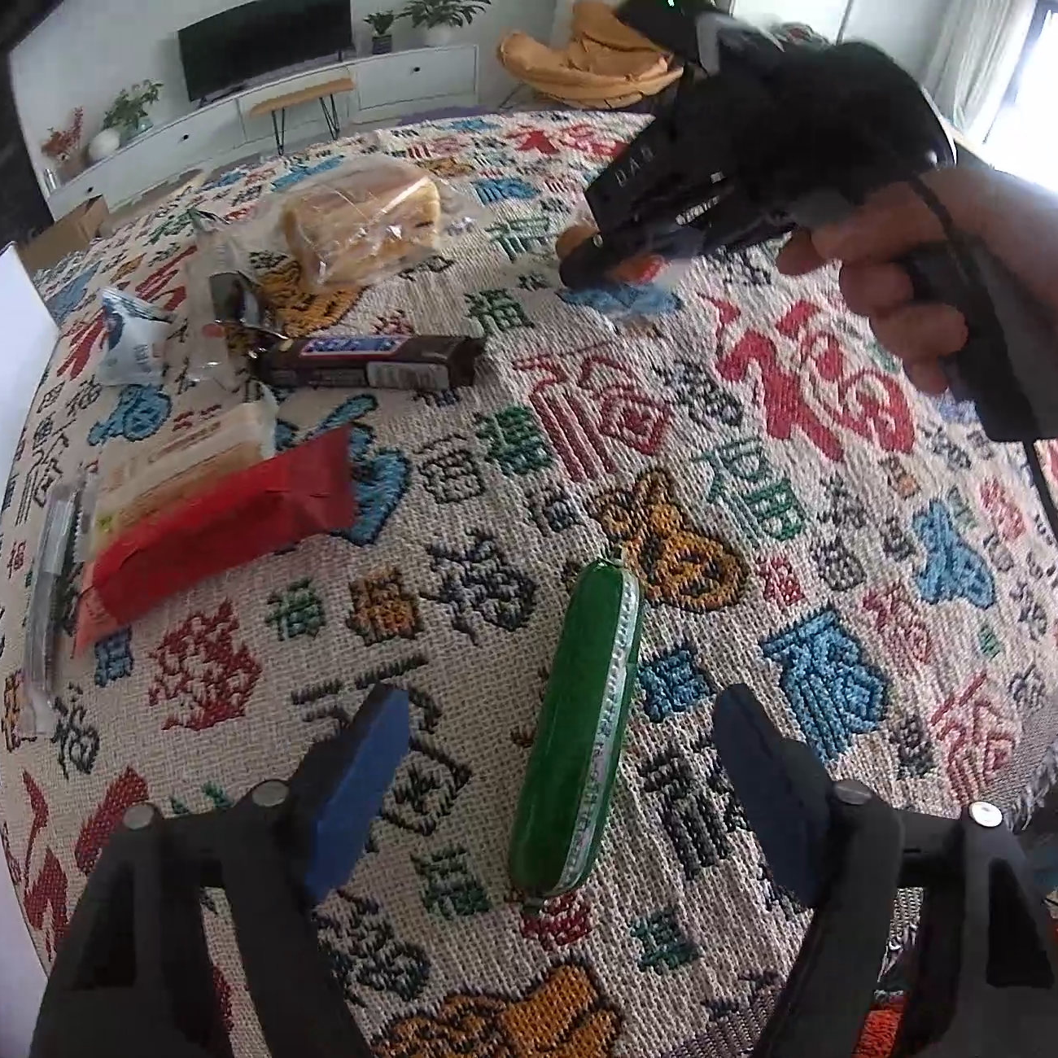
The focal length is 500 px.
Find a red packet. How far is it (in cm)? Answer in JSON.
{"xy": [219, 530], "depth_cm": 12.0}
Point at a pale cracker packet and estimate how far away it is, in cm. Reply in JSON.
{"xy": [181, 459], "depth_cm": 14.5}
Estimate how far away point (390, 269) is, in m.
0.212
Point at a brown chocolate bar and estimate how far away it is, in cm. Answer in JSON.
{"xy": [369, 360], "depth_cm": 17.1}
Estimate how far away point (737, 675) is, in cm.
14.6
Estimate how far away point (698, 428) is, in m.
0.187
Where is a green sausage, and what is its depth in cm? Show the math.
Location: (580, 732)
Edge pixels: (537, 724), (622, 744)
Apparent size = √((622 − 537)² + (744 − 724)²) = 87 px
True size ≈ 2.2 cm
Distance = focal length × true size ÷ apparent size = 500 × 2.2 ÷ 87 = 12.6 cm
